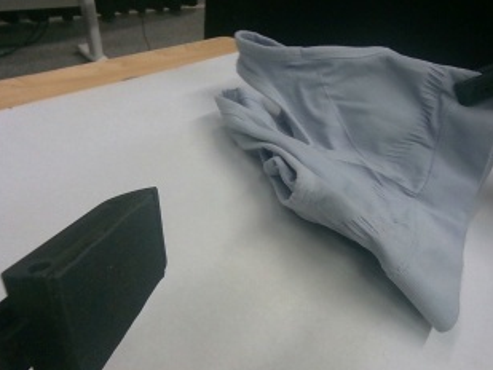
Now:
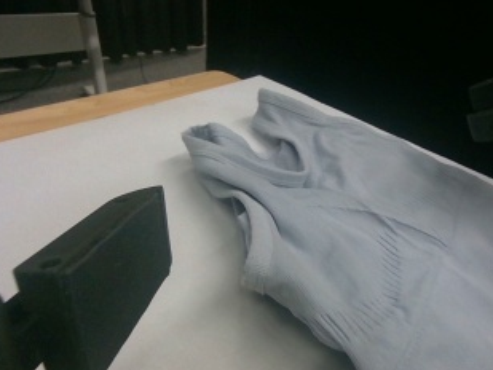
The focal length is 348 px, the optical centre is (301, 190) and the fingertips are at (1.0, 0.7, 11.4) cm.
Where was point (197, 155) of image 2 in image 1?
[227, 114]
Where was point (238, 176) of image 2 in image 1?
[264, 132]
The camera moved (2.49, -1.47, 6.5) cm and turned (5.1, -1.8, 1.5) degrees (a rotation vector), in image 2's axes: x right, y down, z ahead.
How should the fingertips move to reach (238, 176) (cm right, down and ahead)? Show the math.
Match in image 1: (264, 132)
Lens distortion: small
Corrected for the turn = (264, 132) rotated by (-5.1, 1.8, -1.5) degrees = (274, 164)
Parallax in x = 274 - 238 = 36 px
Pixels from centre = 274 - 301 = -27 px
Depth = (focal length × move right - pixels from centre × move ahead) / parallax = (348 × 2.49 - (-27) × 6.5) / 36 = (866.52 - (-175.5)) / 36 = 1042.02 / 36 = 28.9 cm
Right of the camera = (x - centre x) × depth / focal length = (238 - 301) × 28.9 / 348 = -5.2 cm
Down from the camera = (y - centre y) × depth / focal length = (176 - 190) × 28.9 / 348 = -1.2 cm
From the fingertips = (right, down, depth) - fingertips = (-5.2, -1.2, 28.9) - (1.0, 0.7, 11.4) = (-6.2, -1.9, 17.5) cm
Between the fingers? no
